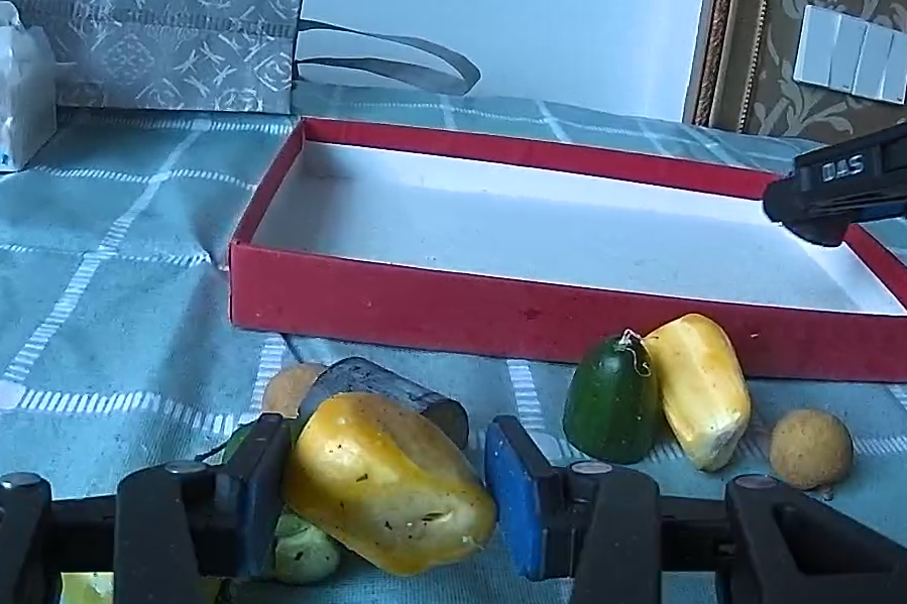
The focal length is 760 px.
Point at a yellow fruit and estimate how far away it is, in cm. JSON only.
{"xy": [387, 491], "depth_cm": 12.9}
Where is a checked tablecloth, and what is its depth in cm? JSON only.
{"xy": [13, 325], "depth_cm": 26.1}
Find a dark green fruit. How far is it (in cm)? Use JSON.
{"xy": [610, 400], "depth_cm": 21.9}
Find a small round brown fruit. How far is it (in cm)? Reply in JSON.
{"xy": [810, 449], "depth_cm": 21.0}
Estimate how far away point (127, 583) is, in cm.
7.0
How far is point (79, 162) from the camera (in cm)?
42.6
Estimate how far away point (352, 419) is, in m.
0.135
